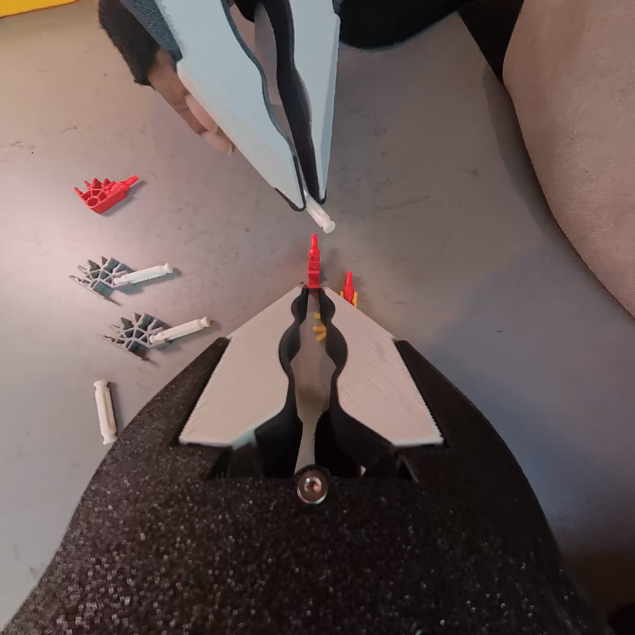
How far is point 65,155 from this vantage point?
0.191 m

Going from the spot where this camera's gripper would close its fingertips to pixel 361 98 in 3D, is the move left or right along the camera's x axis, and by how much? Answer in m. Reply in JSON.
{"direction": "right", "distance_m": 0.032}

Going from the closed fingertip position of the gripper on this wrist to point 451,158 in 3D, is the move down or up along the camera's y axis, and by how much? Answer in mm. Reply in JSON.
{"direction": "up", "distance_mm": 93}

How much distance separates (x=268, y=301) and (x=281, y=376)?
0.281 ft

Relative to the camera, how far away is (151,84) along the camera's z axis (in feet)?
0.389

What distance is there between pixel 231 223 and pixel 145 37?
0.285 ft

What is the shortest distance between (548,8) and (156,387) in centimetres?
31.0

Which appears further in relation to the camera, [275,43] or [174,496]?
[275,43]

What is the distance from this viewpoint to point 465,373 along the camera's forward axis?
0.479 feet

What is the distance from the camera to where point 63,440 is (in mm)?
144

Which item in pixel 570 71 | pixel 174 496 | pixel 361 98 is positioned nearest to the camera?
pixel 174 496

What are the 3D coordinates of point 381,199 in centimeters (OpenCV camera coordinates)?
(4.2, -7.7, 17.5)

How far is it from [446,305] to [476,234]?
5.1 cm

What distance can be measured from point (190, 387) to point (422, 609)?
69mm

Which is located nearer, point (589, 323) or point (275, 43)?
point (275, 43)

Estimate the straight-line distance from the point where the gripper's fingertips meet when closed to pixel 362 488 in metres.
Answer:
0.112

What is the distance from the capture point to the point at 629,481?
5.13 inches

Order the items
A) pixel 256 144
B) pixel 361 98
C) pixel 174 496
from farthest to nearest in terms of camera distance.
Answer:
1. pixel 361 98
2. pixel 256 144
3. pixel 174 496

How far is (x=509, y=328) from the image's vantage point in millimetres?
151

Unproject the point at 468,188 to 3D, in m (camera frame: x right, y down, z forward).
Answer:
(0.099, -0.085, 0.174)

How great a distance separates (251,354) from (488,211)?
0.173 metres

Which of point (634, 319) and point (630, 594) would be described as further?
point (634, 319)

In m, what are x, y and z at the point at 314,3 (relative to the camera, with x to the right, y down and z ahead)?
(-0.001, -0.112, 0.095)

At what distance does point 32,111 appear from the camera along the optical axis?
0.203 meters

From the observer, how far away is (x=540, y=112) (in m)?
0.163

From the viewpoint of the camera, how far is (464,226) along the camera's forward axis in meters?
0.168

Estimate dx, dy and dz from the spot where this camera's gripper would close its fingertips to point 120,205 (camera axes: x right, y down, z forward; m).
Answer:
(-0.133, -0.062, 0.028)
